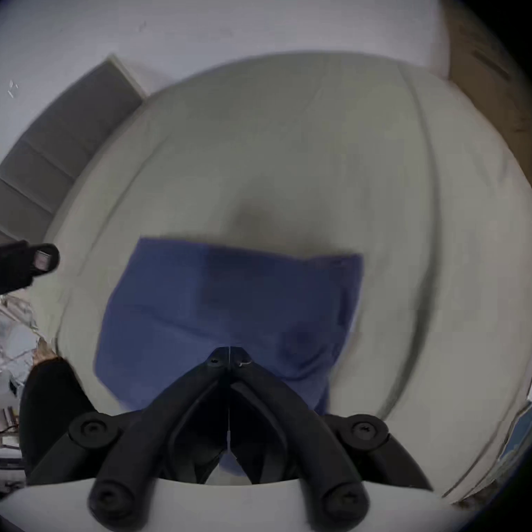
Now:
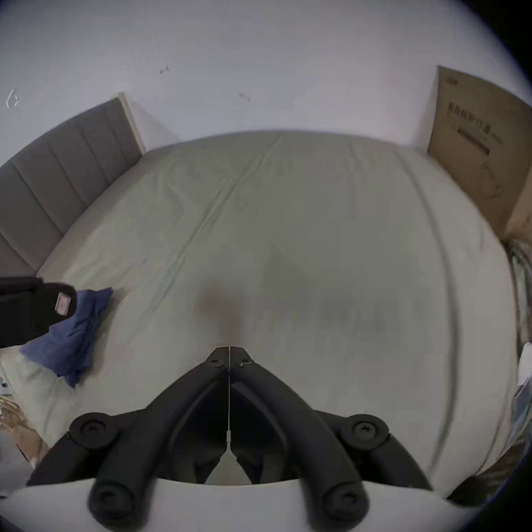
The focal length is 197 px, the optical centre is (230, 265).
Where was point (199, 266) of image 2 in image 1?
[146, 177]
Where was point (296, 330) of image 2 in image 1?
[196, 216]
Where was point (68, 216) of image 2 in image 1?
[77, 167]
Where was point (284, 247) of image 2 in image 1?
[215, 146]
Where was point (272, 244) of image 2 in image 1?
[206, 146]
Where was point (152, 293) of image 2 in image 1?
[113, 205]
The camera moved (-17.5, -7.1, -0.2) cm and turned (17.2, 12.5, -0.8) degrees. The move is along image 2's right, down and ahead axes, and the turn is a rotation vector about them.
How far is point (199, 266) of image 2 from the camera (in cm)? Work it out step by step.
Match in image 1: (146, 177)
Lens distortion: too large to triangulate
Depth by eye ~ 31.9 cm
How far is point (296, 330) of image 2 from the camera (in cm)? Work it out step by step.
Match in image 1: (196, 216)
Lens distortion: small
Corrected for the turn = (196, 216) rotated by (-17.2, -12.5, 0.8) degrees = (151, 274)
Disparity in x = 151 - 296 = -145 px
Pixels from centre = 151 - 230 = -79 px
Depth = (focal length * move right - pixels from centre * move ahead) / disparity = (197 * (-17.5) - (-79) * (-0.2)) / (-145) = (-3447.5 - 15.8) / (-145) = -3463.3 / (-145) = 23.9 cm
